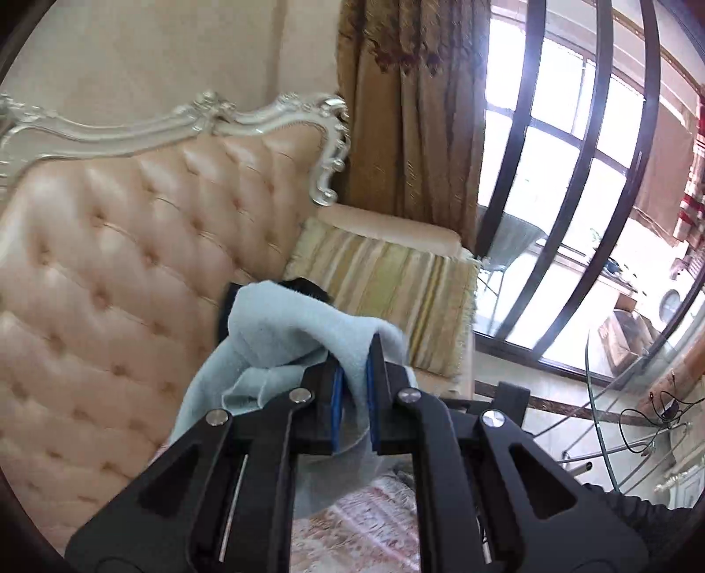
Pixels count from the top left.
<question>Out of the surface at (549, 325) and the brown curtain at (396, 110), which is closer in?</question>
<answer>Looks like the brown curtain at (396, 110).</answer>
<question>What distance separates the striped throw at (388, 282) from the camera?</question>
<answer>0.66 m or so.</answer>
<question>How far do you reckon the brown curtain at (396, 110) is from the striped throw at (388, 282)?</question>
<answer>Around 0.52 m, point to point.</answer>
<question>how far away is the surface at (441, 80) from the camera in this shot</question>
<answer>Maybe 0.59 m.</answer>
<question>Please estimate how far the surface at (365, 266) lies from the surface at (306, 126).</question>
<answer>roughly 0.52 m</answer>
<question>What is the true 3D distance from the surface at (360, 292) to the surface at (345, 89)?</question>
<answer>Roughly 0.62 m in a straight line.</answer>
<question>Looking at this photo, what's the depth of the surface at (365, 266)?</question>
<answer>The depth is 0.70 m.</answer>
<question>Can you tell me whether the surface at (360, 292) or the surface at (306, 126) is closer to the camera?</question>
<answer>The surface at (360, 292) is closer.</answer>
